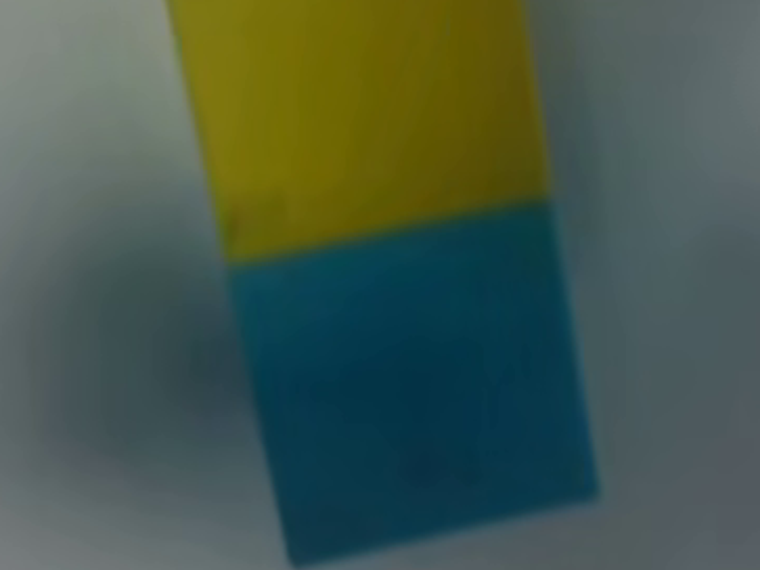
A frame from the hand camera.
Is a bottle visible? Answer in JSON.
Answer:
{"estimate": false}
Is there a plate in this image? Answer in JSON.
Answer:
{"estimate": false}
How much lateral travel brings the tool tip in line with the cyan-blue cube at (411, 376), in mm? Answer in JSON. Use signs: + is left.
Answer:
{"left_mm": -10}
